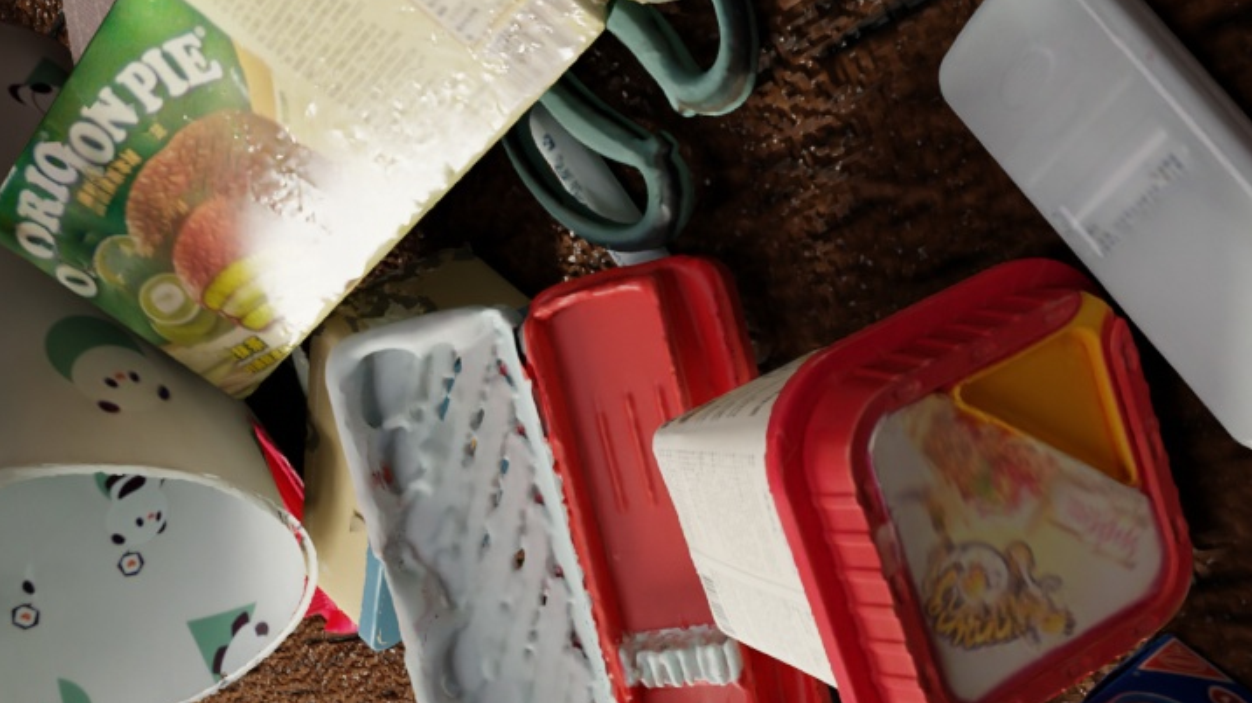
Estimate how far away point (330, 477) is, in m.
0.649
